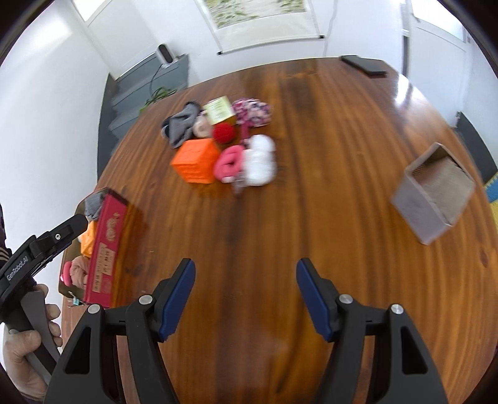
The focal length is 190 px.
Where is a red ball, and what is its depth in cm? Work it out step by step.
Location: (223, 133)
Edge pixels: (212, 137), (236, 129)
Apparent size = sqrt((236 - 212)^2 + (137 - 129)^2) = 25 px
Physical size ≈ 4.5 cm
Depth = focal length * physical size / apparent size = 190 * 4.5 / 25 = 34.2 cm
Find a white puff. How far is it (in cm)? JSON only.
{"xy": [260, 160], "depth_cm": 25.1}
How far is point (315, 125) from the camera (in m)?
0.29
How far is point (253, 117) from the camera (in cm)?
31.0
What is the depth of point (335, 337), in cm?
6.1
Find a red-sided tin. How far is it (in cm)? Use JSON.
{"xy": [106, 245], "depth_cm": 28.5}
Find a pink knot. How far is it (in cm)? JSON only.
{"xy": [229, 163], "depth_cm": 28.8}
